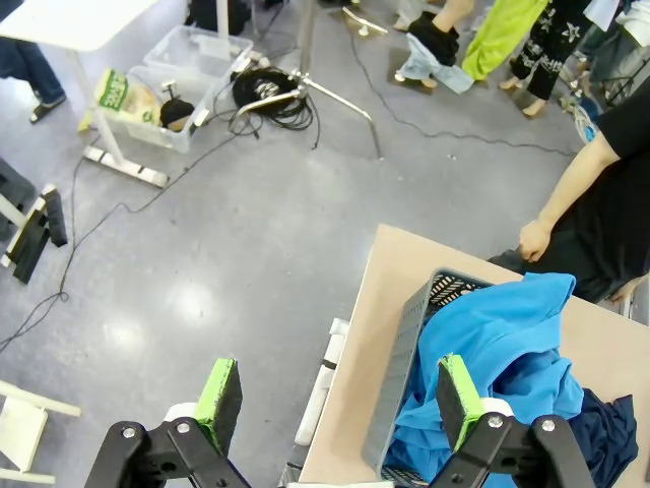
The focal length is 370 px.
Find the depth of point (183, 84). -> 165 centimeters.
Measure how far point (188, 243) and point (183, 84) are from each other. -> 83 centimeters.
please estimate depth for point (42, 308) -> 125 centimeters.
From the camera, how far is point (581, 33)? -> 153 centimeters.
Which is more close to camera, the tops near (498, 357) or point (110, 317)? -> The tops near (498, 357).
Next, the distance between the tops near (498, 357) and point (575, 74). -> 343 centimeters.
